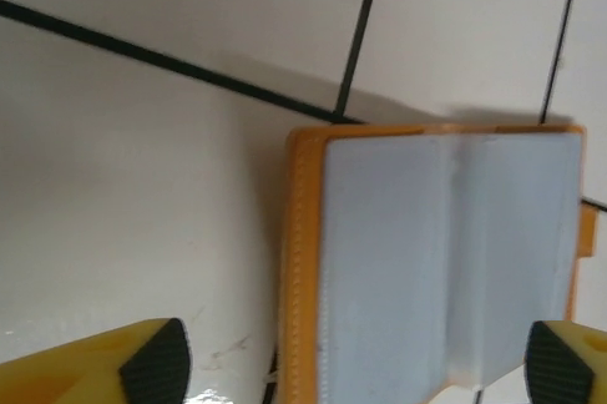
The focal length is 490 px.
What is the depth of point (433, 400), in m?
0.20
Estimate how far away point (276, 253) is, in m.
0.15
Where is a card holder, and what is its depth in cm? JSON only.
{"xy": [440, 273], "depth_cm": 17.9}
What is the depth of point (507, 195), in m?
0.19
